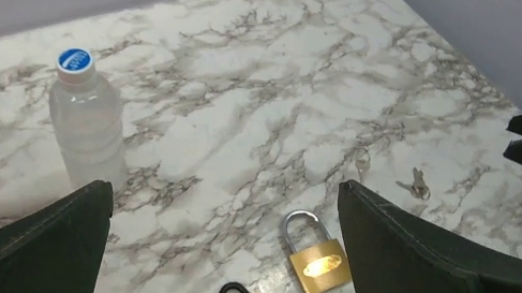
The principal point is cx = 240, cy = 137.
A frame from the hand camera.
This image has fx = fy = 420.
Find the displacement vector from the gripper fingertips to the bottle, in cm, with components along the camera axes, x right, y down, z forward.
-12.7, -4.6, 21.2

